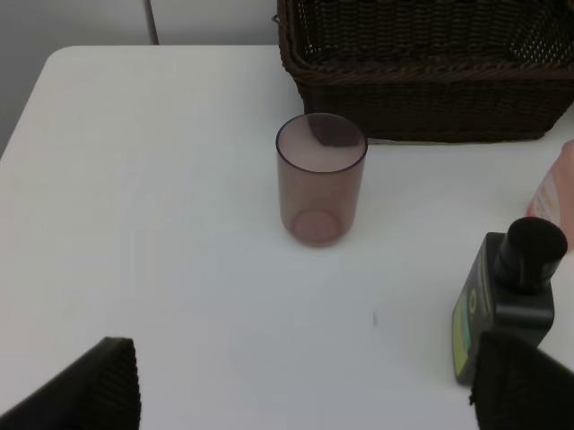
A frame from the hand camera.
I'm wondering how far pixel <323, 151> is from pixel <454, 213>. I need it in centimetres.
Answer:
~13.9 cm
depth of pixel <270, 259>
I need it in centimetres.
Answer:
About 45.7 cm from the camera.
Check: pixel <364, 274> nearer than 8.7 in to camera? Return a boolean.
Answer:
false
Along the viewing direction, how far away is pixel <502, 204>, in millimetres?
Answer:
Roughly 496 mm.
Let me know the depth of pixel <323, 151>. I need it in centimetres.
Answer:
Approximately 44.2 cm.
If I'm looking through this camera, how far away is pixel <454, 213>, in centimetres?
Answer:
That's 48.9 cm.
